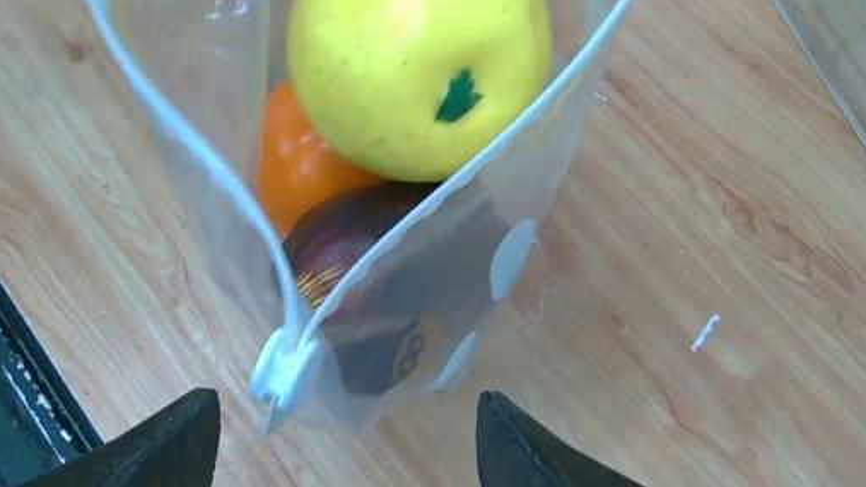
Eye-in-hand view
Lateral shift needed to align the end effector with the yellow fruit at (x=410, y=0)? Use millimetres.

From here, 16 millimetres to the right.

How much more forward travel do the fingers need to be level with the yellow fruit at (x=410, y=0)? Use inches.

Estimated 3.7 inches.

